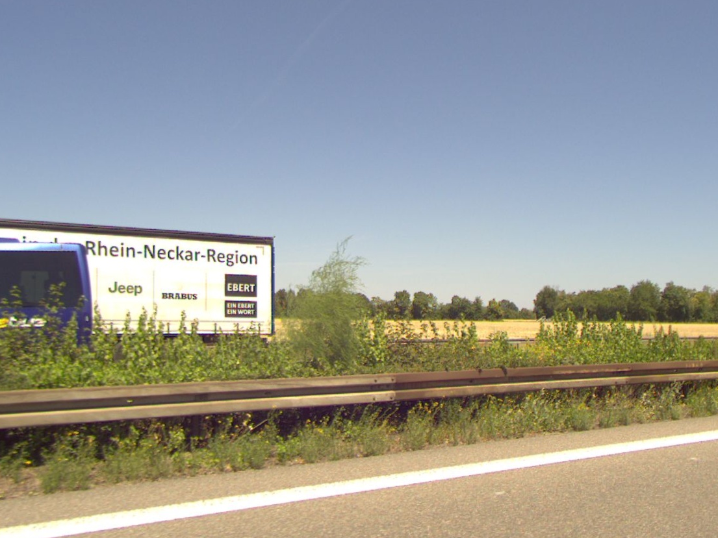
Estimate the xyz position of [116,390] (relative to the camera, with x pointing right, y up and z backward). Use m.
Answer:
(-2.13, -1.02, -5.54)

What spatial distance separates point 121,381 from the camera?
5677mm

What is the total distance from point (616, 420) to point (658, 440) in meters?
1.16

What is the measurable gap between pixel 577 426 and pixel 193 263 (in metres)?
13.8

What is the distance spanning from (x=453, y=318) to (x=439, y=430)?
8.24 feet

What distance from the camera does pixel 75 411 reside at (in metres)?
5.40

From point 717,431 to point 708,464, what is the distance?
1757 millimetres

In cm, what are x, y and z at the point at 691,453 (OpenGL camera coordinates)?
(332, -177, -635)

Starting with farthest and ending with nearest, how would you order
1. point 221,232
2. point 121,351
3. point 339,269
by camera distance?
point 221,232 > point 339,269 > point 121,351

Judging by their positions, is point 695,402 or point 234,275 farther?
point 234,275

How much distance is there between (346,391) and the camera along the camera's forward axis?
6.76 m

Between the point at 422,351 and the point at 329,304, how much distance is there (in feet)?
5.17

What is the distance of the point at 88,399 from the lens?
18.0 ft

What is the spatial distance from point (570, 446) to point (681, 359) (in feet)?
14.4

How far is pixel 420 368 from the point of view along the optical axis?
23.7 feet

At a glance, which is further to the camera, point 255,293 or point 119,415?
point 255,293

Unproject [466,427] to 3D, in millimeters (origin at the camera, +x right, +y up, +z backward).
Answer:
(1189, -1691, -7009)

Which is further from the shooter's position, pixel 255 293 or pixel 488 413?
pixel 255 293

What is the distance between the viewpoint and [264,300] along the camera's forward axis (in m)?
20.1

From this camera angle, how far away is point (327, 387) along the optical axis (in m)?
6.74

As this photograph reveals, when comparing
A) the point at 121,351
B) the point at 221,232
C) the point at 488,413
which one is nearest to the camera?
the point at 121,351

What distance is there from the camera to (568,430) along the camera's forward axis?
24.1ft

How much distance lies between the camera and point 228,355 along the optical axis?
6.25 m
